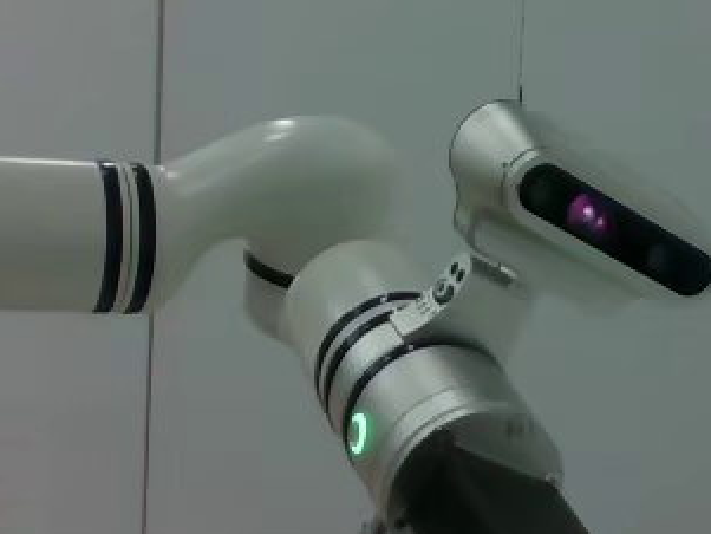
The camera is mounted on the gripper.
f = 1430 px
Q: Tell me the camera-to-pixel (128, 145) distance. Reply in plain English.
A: Looks like 4.3 ft.
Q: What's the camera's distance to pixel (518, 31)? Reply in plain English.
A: 4.1 ft.
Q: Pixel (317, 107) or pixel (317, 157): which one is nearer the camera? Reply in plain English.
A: Pixel (317, 157) is the nearer one.
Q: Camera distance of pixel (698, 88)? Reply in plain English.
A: Roughly 4.0 ft from the viewpoint.
